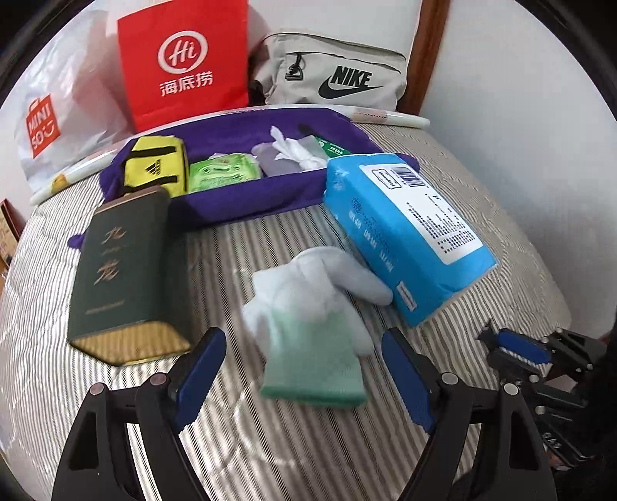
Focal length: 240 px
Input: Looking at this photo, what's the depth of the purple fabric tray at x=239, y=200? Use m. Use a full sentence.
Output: The depth at the purple fabric tray at x=239, y=200 is 0.202 m.
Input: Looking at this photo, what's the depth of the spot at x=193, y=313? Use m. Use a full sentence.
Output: The depth at the spot at x=193, y=313 is 0.166 m.
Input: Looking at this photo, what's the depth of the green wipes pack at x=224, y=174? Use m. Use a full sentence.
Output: The depth at the green wipes pack at x=224, y=174 is 0.217 m.
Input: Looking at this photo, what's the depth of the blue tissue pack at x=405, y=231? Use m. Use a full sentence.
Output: The depth at the blue tissue pack at x=405, y=231 is 0.154 m.
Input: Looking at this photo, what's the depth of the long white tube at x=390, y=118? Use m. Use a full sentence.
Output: The depth at the long white tube at x=390, y=118 is 0.407 m.
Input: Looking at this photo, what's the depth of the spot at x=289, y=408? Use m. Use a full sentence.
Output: The depth at the spot at x=289, y=408 is 0.136 m.
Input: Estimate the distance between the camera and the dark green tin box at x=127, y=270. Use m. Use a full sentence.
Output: Judging by eye, the dark green tin box at x=127, y=270 is 0.110 m from the camera.
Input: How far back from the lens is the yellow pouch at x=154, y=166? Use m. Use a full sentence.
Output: The yellow pouch at x=154, y=166 is at a depth of 0.200 m.
